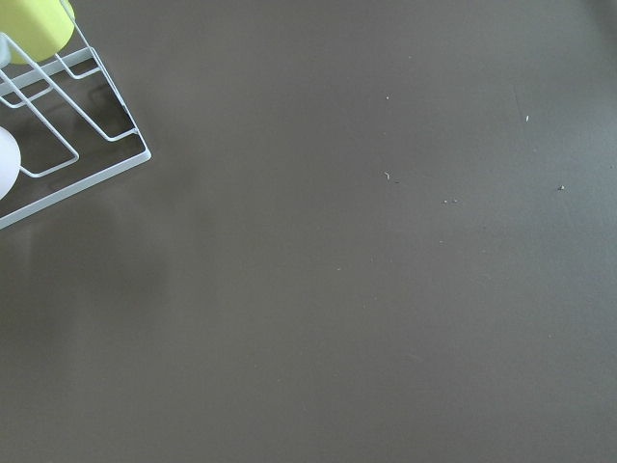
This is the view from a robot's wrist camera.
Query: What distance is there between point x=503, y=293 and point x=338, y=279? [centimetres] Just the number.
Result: 15.1
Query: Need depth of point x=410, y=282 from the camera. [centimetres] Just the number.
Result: 40.5
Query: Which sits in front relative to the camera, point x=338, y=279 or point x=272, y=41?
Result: point x=338, y=279
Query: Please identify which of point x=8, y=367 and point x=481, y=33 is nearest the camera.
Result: point x=8, y=367
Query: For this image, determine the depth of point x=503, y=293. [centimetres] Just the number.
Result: 40.8
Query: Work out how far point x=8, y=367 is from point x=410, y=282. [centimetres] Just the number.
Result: 34.3
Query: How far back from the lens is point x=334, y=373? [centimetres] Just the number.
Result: 37.7
